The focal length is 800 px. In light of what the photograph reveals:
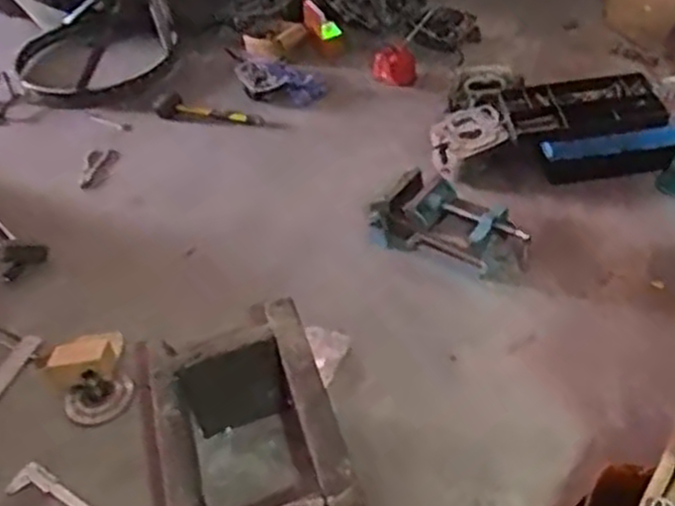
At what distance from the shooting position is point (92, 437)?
1.51 metres

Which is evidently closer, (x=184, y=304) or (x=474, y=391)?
(x=474, y=391)

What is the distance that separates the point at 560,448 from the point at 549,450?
20 mm

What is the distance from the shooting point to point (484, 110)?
6.641ft

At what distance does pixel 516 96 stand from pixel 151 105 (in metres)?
1.02

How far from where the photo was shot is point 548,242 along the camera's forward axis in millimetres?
1751

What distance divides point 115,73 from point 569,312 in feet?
5.14

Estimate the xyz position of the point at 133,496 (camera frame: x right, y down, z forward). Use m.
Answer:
(-0.336, 0.411, 1.440)

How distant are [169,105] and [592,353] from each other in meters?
1.39

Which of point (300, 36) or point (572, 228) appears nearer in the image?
point (572, 228)

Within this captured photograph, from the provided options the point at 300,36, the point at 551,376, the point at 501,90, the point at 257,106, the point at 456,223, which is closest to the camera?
the point at 551,376

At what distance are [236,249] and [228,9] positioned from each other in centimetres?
117.9

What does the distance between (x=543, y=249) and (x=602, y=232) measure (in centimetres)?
17.4

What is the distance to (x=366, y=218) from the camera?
180.6 cm

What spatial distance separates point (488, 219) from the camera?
166.8cm

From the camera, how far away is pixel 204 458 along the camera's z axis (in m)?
1.48

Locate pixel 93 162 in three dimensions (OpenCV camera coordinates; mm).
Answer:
(-624, -239, 2201)

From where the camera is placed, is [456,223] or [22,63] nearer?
[456,223]

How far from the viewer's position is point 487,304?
1648 mm

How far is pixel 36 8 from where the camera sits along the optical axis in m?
2.69

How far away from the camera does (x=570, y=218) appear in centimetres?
183.9

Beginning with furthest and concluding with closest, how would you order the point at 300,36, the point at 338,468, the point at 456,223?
the point at 300,36, the point at 456,223, the point at 338,468

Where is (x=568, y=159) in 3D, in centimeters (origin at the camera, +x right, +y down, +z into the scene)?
(56.0, -22.8, 188.7)
